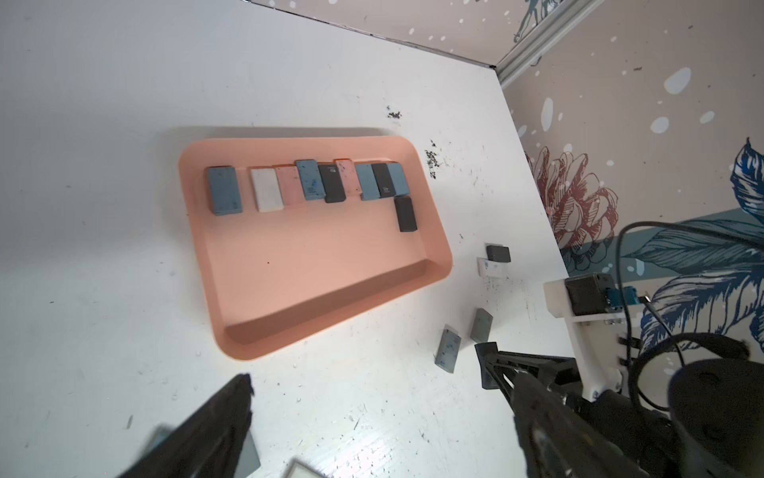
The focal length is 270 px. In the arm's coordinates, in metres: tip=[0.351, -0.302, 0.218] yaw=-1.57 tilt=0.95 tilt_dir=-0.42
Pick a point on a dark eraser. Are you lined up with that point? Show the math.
Dark eraser: pixel (404, 208)
Where the gripper would land if it went straight down: (276, 359)
Offset right in the image ≈ 0.142 m
Offset up in the image ≈ 0.177 m
Image right, in the arm's axes = (cos(yaw), sin(yaw)) = (cos(-1.57), sin(-1.57)) = (0.001, -1.000)
Image up, in the arm's axes = (-sin(yaw), cos(yaw)) = (1.000, 0.001)
Move = offset right · image right + offset up · image up = 0.142 · (0.001, -1.000) + 0.177 · (1.000, 0.001) = (0.177, -0.142) m
Target = tip + move = (0.351, -0.302) + (0.177, -0.142) = (0.528, -0.444) m
Length of the move = √(0.177² + (-0.142)²) = 0.227 m
Lined up (within 0.02 m)? 0.227 ≥ 0.02, so no
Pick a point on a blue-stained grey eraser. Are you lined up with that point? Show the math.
Blue-stained grey eraser: pixel (221, 176)
Where the gripper would land if it went straight down: (276, 359)
Offset right in the image ≈ -0.077 m
Offset up in the image ≈ 0.158 m
Image right, in the arm's axes = (cos(yaw), sin(yaw)) = (cos(-1.57), sin(-1.57)) = (0.001, -1.000)
Image up, in the arm's axes = (-sin(yaw), cos(yaw)) = (1.000, 0.001)
Move = offset right · image right + offset up · image up = -0.077 · (0.001, -1.000) + 0.158 · (1.000, 0.001) = (0.158, 0.077) m
Target = tip + move = (0.351, -0.302) + (0.158, 0.077) = (0.509, -0.225) m
Length of the move = √(0.158² + 0.077²) = 0.176 m
Lined up (within 0.02 m)? 0.176 ≥ 0.02, so no
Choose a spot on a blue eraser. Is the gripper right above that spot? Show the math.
Blue eraser: pixel (314, 191)
Where the gripper would land if it went straight down: (276, 359)
Offset right in the image ≈ 0.016 m
Offset up in the image ≈ 0.165 m
Image right, in the arm's axes = (cos(yaw), sin(yaw)) = (cos(-1.57), sin(-1.57)) = (0.001, -1.000)
Image up, in the arm's axes = (-sin(yaw), cos(yaw)) = (1.000, 0.001)
Move = offset right · image right + offset up · image up = 0.016 · (0.001, -1.000) + 0.165 · (1.000, 0.001) = (0.165, -0.016) m
Target = tip + move = (0.351, -0.302) + (0.165, -0.016) = (0.516, -0.318) m
Length of the move = √(0.165² + (-0.016)²) = 0.166 m
Lined up (within 0.02 m)? 0.166 ≥ 0.02, so no
